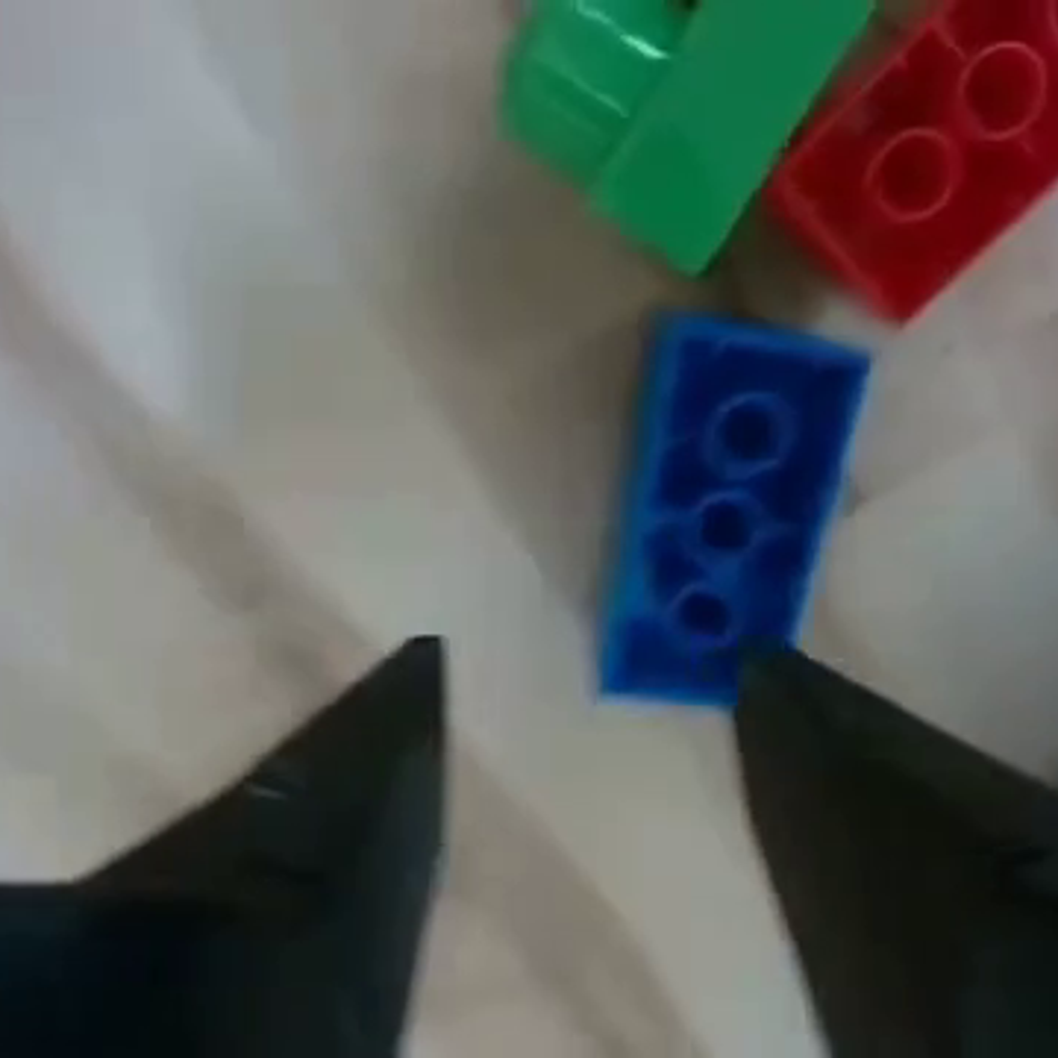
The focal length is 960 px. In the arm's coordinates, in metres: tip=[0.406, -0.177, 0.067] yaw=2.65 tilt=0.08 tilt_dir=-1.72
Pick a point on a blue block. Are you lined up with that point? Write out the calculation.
Blue block: at (727, 551)
Spot straight below the gripper: (587, 512)
Gap right in the picture: about 0.022 m
Gap up in the picture: about -0.002 m
Picture right, in the arm's axes = (cos(yaw), sin(yaw)) = (cos(2.65), sin(2.65)) = (-0.882, 0.472)
Picture up, in the arm's axes = (-sin(yaw), cos(yaw)) = (-0.472, -0.882)
Move = gap right * picture right + gap up * picture up = 0.022 * (-0.882, 0.472) + (-0.002) * (-0.472, -0.882) = (-0.018, 0.012) m
Target = tip + move = (0.406, -0.177) + (-0.018, 0.012) = (0.388, -0.165) m
Length of the move = sqrt((-0.018)^2 + 0.012^2) = 0.022 m
Lined up (within 0.02 m)? 0.022 >= 0.02, so no
